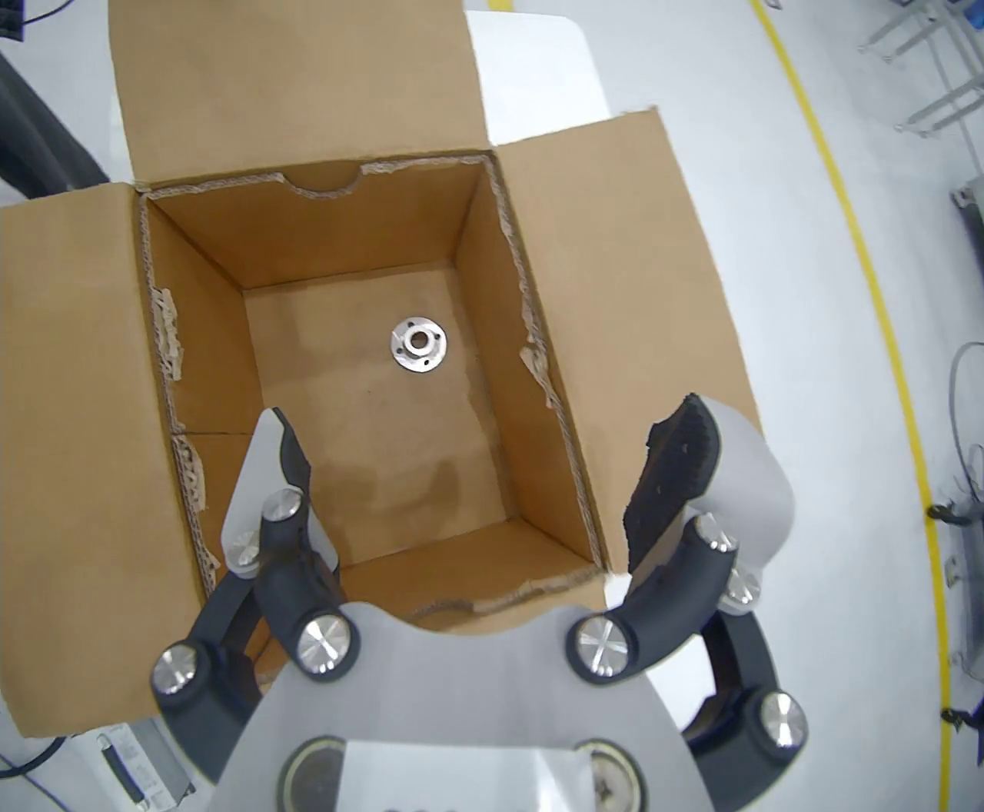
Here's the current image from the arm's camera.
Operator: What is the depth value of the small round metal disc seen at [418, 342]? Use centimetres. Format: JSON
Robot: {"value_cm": 37.9}
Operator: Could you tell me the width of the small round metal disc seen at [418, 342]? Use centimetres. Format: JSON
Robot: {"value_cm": 5.6}
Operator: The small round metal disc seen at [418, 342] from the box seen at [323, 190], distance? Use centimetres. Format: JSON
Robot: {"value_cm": 16.1}
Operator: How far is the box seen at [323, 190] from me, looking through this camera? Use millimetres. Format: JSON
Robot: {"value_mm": 255}
